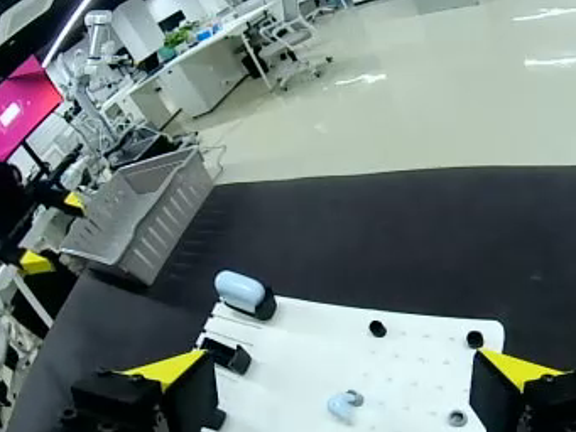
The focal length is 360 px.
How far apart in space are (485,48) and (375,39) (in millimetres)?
1323

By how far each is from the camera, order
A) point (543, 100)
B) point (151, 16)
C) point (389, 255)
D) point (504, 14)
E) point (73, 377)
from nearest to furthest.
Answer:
1. point (389, 255)
2. point (73, 377)
3. point (543, 100)
4. point (504, 14)
5. point (151, 16)

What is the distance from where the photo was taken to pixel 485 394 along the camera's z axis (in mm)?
85

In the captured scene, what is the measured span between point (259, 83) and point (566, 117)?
10.371ft

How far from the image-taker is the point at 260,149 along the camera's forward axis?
2.524 meters

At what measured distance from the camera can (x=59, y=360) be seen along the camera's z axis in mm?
514

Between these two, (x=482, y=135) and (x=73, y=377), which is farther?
(x=482, y=135)

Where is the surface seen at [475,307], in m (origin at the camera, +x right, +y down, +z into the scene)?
(0.146, 0.073, 0.248)

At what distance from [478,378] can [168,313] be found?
1.370ft

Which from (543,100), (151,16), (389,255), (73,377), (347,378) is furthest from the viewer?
(151,16)

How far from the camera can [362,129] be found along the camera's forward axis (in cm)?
206.1

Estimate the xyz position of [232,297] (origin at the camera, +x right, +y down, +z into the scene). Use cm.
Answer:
(-5.6, 7.9, 34.3)

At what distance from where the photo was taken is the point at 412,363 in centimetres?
24.2

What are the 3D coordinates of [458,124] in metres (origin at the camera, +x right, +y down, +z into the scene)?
(0.858, -0.488, 1.648)

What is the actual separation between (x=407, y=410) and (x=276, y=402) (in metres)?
0.114

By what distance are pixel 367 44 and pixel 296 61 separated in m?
0.732

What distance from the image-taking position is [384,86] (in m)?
2.335

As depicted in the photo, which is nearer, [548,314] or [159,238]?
[548,314]

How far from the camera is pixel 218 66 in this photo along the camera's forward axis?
3.885 m

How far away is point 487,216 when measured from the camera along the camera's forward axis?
300mm

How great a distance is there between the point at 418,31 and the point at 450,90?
1.410 m

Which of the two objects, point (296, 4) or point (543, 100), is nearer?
point (543, 100)

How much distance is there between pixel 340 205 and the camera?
0.418 meters
